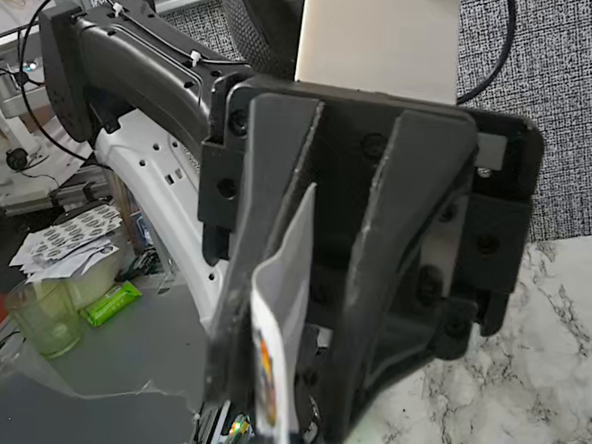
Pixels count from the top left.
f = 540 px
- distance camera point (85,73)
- 16.4 in.
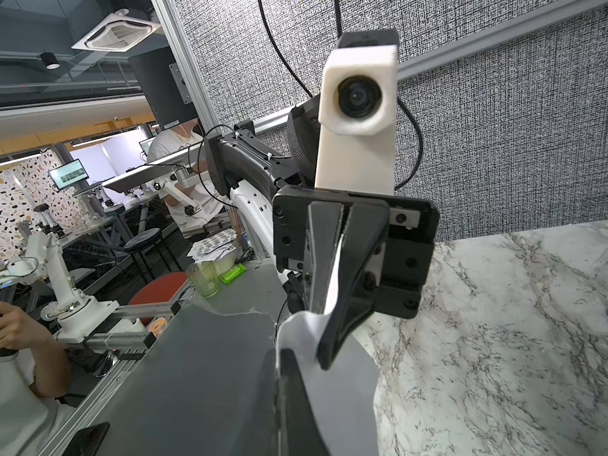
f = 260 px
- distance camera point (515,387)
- 14.9 in.
